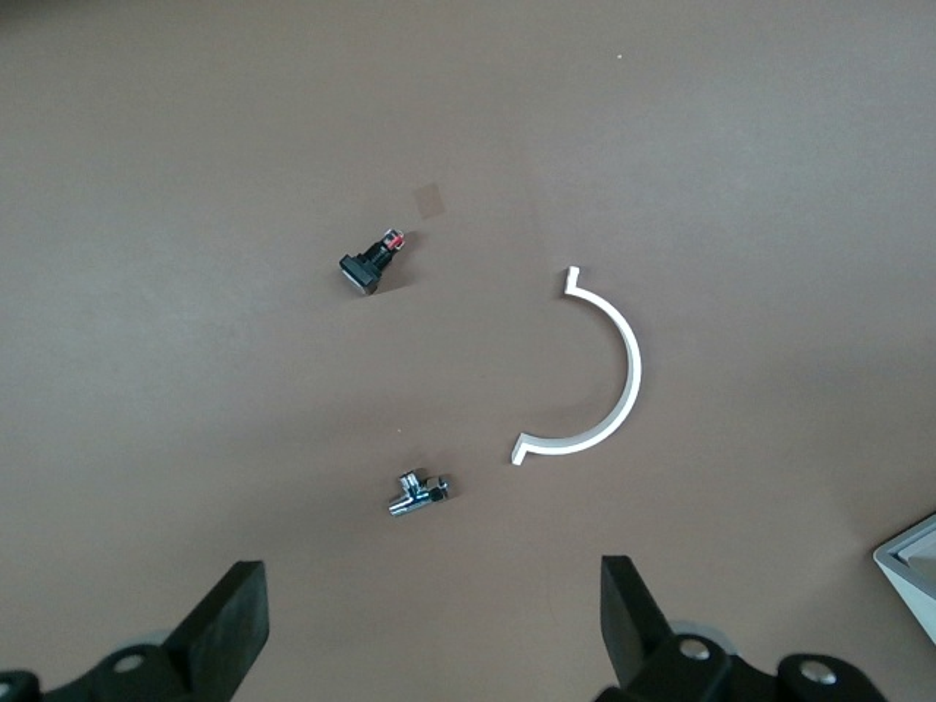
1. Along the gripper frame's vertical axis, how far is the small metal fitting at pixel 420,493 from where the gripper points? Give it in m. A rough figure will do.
The gripper's vertical error to the small metal fitting at pixel 420,493, expressed in its own frame, is 0.10m down.
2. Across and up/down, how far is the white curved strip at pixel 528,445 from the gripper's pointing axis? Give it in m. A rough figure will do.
To center the white curved strip at pixel 528,445 on the tool axis, the gripper moves 0.06m to the right and 0.05m down.
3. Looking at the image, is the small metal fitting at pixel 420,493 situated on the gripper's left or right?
For the small metal fitting at pixel 420,493, it's left.
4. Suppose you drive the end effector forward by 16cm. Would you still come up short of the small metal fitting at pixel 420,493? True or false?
True
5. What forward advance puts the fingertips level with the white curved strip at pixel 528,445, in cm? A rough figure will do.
Close to 37cm.
